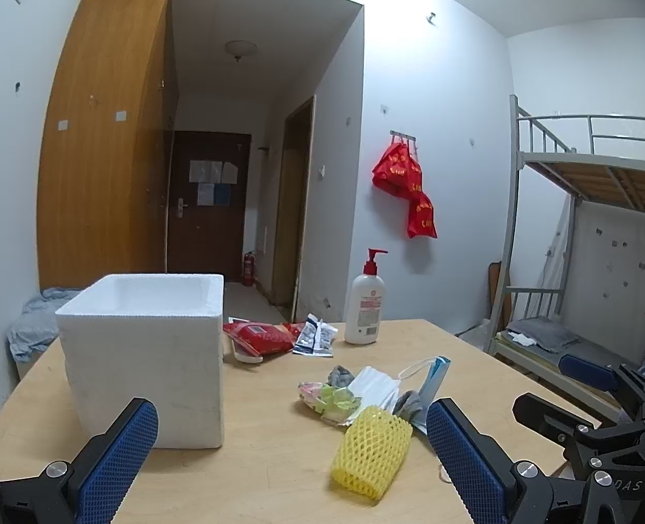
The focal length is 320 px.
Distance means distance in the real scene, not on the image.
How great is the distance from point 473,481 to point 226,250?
14.129 feet

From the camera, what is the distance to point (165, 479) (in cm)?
23.2

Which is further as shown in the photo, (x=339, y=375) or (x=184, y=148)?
(x=184, y=148)

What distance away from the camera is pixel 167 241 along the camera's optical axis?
12.546 ft

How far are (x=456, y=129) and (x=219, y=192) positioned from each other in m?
3.027

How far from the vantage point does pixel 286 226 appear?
3.256 m

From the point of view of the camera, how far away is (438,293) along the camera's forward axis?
2235mm

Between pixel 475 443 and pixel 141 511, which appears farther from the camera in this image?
pixel 141 511

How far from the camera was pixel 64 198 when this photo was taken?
1291mm

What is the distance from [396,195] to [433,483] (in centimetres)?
178.2

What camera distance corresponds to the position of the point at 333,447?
0.323 m

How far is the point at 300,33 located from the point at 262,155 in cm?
210.9

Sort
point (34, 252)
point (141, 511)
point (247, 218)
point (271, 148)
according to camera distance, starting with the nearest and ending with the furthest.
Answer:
point (141, 511) < point (34, 252) < point (271, 148) < point (247, 218)

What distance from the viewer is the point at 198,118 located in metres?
3.737

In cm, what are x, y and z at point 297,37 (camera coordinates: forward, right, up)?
(222.7, -14.9, 193.4)

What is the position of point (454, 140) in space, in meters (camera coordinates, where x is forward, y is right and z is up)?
(2.090, 0.971, 0.907)

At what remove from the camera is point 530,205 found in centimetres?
221.2
